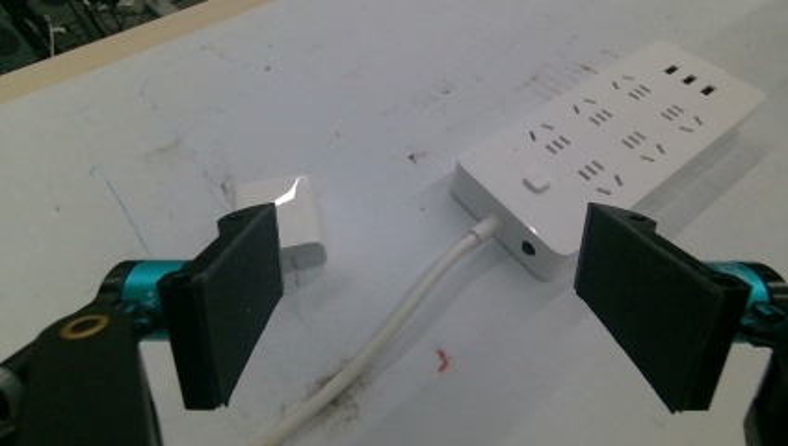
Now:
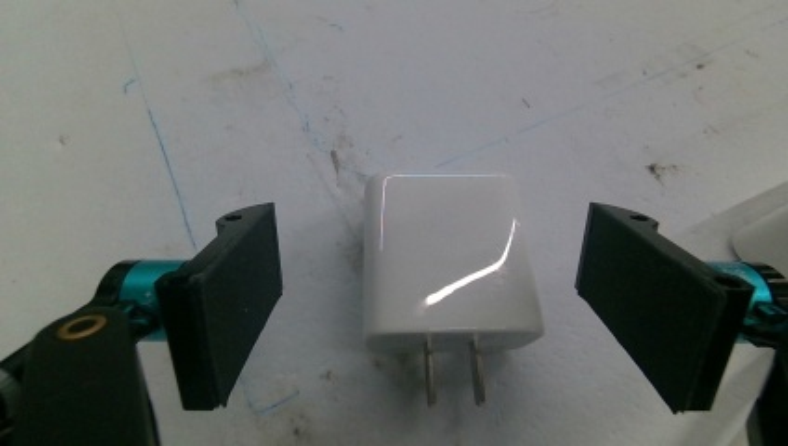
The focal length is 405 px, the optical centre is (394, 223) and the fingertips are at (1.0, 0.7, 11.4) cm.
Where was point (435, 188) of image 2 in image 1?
[267, 189]
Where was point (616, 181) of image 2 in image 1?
[390, 168]
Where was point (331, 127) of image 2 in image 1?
[220, 170]
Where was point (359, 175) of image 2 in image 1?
[238, 194]
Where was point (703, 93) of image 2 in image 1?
[446, 108]
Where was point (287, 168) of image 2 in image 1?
[196, 198]
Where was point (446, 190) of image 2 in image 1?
[273, 189]
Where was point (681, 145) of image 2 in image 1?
[430, 140]
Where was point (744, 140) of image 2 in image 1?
[467, 131]
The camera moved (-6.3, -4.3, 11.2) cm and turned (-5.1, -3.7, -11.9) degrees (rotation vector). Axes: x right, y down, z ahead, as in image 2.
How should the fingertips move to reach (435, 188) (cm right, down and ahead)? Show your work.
Match in image 1: (267, 189)
Lens distortion: small
With the camera's turn undone = (267, 189) rotated by (5.1, 3.7, 11.9) degrees = (307, 131)
Parallax in x = 307 - 435 = -128 px
Pixels from centre = 307 - 394 = -87 px
Depth = (focal length * move right - pixels from centre * move ahead) / parallax = (405 * (-6.3) - (-87) * 11.2) / (-128) = (-2551.5 - (-974.4)) / (-128) = -1577.1 / (-128) = 12.3 cm
Right of the camera = (x - centre x) * depth / focal length = (435 - 394) * 12.3 / 405 = 1.2 cm
Down from the camera = (y - centre y) * depth / focal length = (188 - 223) * 12.3 / 405 = -1.1 cm
From the fingertips = (right, down, depth) - fingertips = (1.2, -1.1, 12.3) - (1.0, 0.7, 11.4) = (0.2, -1.8, 0.9) cm
Between the fingers? maybe
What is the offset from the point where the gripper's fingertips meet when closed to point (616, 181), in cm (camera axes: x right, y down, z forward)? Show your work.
Match in image 1: (390, 168)
Lens distortion: small
With the camera's turn undone = (390, 168) rotated by (5.1, 3.7, 11.9) degrees = (432, 134)
Parallax in x = 432 - 616 = -184 px
Pixels from centre = 432 - 394 = 38 px
Depth = (focal length * move right - pixels from centre * move ahead) / parallax = (405 * (-6.3) - 38 * 11.2) / (-184) = (-2551.5 - 425.6) / (-184) = -2977.1 / (-184) = 16.2 cm
Right of the camera = (x - centre x) * depth / focal length = (616 - 394) * 16.2 / 405 = 8.9 cm
Down from the camera = (y - centre y) * depth / focal length = (181 - 223) * 16.2 / 405 = -1.7 cm
From the fingertips = (right, down, depth) - fingertips = (8.9, -1.7, 16.2) - (1.0, 0.7, 11.4) = (7.9, -2.4, 4.8) cm
Between the fingers? no
